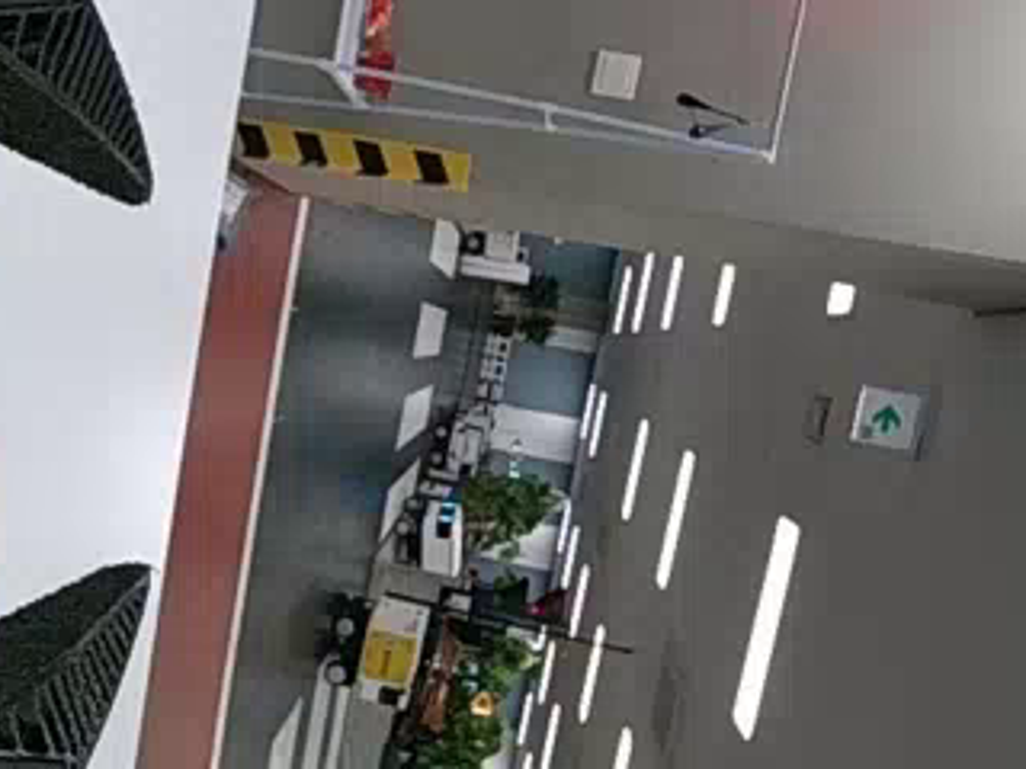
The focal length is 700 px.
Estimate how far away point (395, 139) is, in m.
2.049
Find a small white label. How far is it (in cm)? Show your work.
Position in the image: (889, 408)
Endpoints: (858, 413), (918, 424)
Size in pixels = √((918 - 858)² + (424 - 413)²) = 61 px
Physical size ≈ 22.7 cm
Distance = focal length × physical size / size in pixels = 700 × 22.7 / 61 = 260.5 cm
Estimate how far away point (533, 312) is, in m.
13.078
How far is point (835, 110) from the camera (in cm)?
186.9
